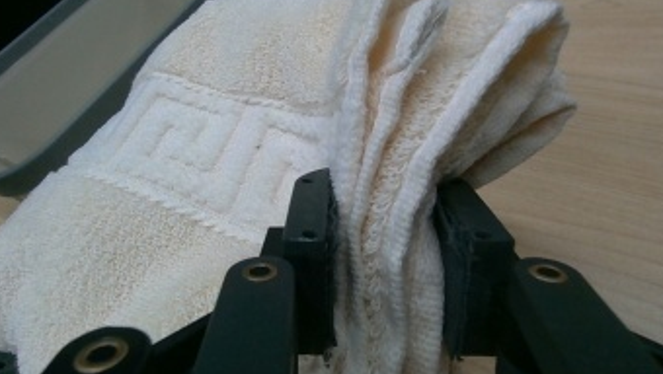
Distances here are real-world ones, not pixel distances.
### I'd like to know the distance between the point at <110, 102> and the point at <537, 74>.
0.223 meters

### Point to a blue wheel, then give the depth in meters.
no blue wheel visible

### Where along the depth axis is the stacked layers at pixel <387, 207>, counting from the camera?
0.082 meters

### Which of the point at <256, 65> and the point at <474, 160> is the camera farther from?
the point at <256, 65>

